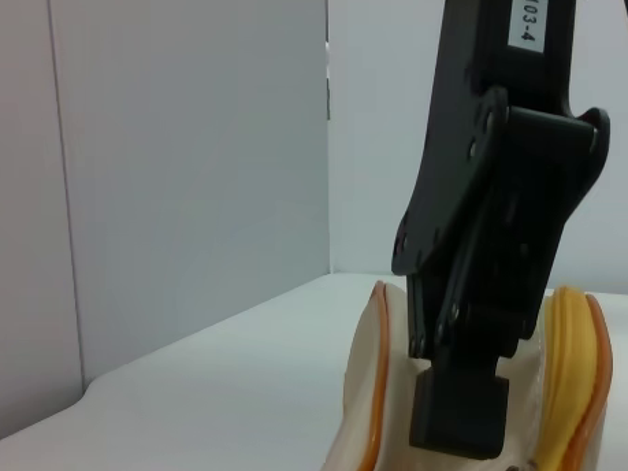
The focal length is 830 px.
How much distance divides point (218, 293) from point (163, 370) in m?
0.134

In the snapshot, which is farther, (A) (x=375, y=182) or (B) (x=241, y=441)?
(A) (x=375, y=182)

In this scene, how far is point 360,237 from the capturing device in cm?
92.7

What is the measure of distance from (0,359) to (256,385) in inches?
6.56

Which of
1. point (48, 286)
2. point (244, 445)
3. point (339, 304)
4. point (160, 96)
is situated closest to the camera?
point (244, 445)

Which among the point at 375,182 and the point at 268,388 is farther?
the point at 375,182

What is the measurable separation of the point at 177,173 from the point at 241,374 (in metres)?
0.178

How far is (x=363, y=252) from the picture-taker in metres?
0.928

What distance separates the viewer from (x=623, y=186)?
32.20 inches

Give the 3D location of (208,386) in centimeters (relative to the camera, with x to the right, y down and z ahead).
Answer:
(-7.3, 10.5, 57.4)

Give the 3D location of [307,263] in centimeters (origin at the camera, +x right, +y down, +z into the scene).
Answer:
(-0.7, 3.0, 89.3)

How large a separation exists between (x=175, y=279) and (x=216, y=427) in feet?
0.658

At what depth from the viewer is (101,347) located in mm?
600

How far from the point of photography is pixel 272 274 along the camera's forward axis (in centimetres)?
82.5

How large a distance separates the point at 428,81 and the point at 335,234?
196 mm

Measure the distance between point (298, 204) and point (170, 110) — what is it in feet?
0.784

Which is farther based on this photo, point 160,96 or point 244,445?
point 160,96

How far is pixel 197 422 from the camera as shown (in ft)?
1.681

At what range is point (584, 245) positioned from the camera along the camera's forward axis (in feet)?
2.746

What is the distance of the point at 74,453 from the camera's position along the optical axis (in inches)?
18.51

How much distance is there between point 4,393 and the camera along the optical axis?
520 millimetres

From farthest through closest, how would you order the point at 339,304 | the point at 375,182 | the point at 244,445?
the point at 375,182 → the point at 339,304 → the point at 244,445

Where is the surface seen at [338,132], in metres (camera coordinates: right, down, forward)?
(0.027, -0.114, 0.925)
